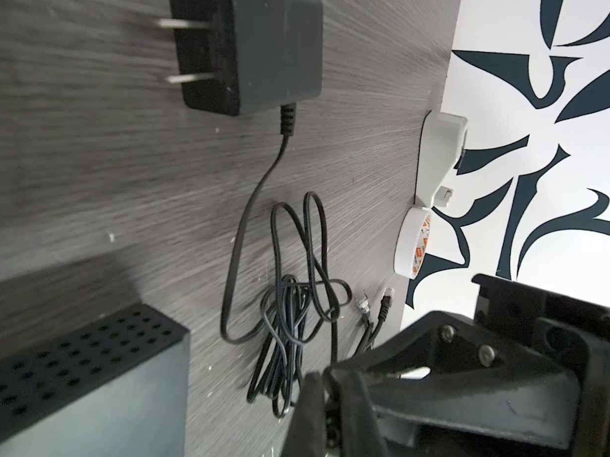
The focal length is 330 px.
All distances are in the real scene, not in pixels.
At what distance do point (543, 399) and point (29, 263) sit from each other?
0.15 m

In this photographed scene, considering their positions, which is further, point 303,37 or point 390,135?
point 390,135

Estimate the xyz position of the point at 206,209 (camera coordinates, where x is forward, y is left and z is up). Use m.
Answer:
(0.134, 0.038, 0.007)

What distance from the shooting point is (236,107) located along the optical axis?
3.95 inches

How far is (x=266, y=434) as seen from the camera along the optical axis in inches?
9.22

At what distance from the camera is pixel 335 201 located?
9.30 inches

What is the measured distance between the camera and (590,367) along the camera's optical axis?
0.339 feet

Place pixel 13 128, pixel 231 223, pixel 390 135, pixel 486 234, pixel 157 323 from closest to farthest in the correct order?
pixel 13 128, pixel 157 323, pixel 231 223, pixel 390 135, pixel 486 234

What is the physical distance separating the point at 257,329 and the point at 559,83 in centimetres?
53.0

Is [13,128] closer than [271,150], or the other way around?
[13,128]

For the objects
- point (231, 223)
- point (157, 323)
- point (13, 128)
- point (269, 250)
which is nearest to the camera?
point (13, 128)

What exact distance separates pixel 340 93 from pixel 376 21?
0.211 ft

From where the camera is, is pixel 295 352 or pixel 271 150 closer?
pixel 271 150

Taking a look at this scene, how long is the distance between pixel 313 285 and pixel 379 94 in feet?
0.50

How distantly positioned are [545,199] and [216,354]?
0.54m

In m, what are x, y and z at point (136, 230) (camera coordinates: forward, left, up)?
(0.112, 0.054, 0.000)

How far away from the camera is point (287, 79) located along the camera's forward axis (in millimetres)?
115

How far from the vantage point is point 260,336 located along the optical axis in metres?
0.20

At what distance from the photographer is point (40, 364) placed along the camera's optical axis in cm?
9.1

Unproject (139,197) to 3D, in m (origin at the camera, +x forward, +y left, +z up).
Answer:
(0.109, 0.052, 0.010)

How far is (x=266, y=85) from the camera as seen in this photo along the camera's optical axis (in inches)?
4.18

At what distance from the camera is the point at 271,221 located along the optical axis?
0.17 metres

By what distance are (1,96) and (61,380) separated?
0.206ft
